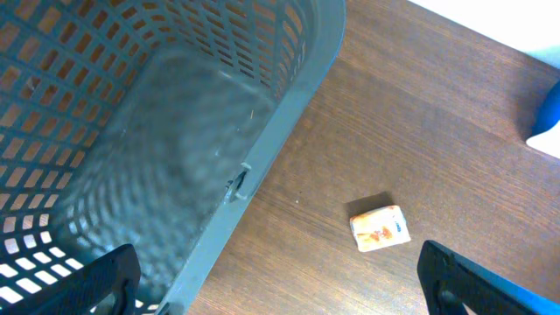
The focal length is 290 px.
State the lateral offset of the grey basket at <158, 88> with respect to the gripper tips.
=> 19.6 cm to the left.
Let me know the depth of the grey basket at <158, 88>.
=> 45.2 cm.
